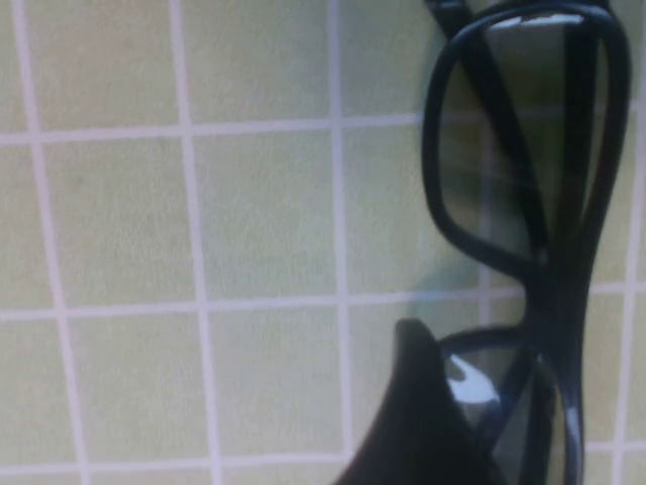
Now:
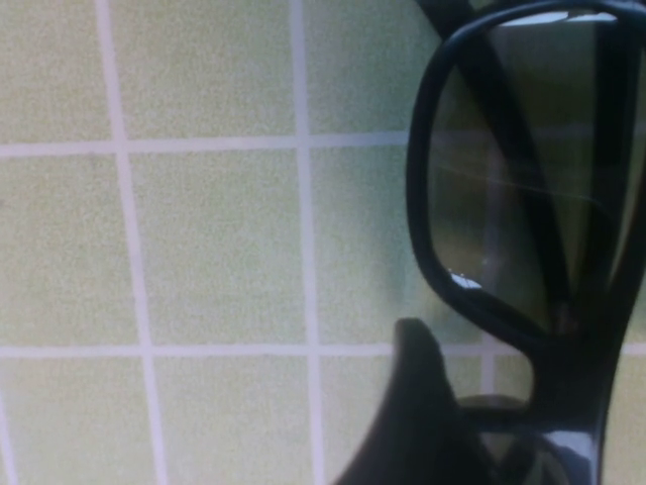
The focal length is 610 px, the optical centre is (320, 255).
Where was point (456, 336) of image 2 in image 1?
[458, 284]
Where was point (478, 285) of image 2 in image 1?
[477, 234]
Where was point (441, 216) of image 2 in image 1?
[448, 182]
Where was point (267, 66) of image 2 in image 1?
[308, 63]
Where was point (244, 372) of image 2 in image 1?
[285, 321]
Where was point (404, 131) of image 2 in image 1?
[417, 113]
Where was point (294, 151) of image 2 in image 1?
[329, 131]
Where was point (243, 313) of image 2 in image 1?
[285, 270]
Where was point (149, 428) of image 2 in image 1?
[203, 375]
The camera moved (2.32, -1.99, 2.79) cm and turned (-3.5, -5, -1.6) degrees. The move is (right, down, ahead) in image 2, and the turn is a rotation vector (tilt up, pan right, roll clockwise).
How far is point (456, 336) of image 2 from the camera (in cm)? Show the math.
Match in image 1: (458, 284)
Lens distortion: small
With the camera's turn undone = (458, 284) rotated by (3.5, 5, 1.6) degrees = (515, 252)
Shift in y = 252 - 336 = -84 px
Pixels from centre = 252 - 255 = -3 px
Depth = (focal length * move down - pixels from centre * move ahead) / shift = (610 * (-1.99) - (-3) * 2.79) / (-84) = (-1213.9 - (-8.37)) / (-84) = -1205.53 / (-84) = 14.4 cm
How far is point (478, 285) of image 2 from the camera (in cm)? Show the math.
Match in image 1: (477, 234)
Lens distortion: small
With the camera's turn undone = (477, 234) rotated by (3.5, 5, 1.6) degrees = (537, 201)
Shift in y = 201 - 285 = -84 px
Pixels from centre = 201 - 255 = -54 px
Depth = (focal length * move down - pixels from centre * move ahead) / shift = (610 * (-1.99) - (-54) * 2.79) / (-84) = (-1213.9 - (-150.66)) / (-84) = -1063.24 / (-84) = 12.7 cm
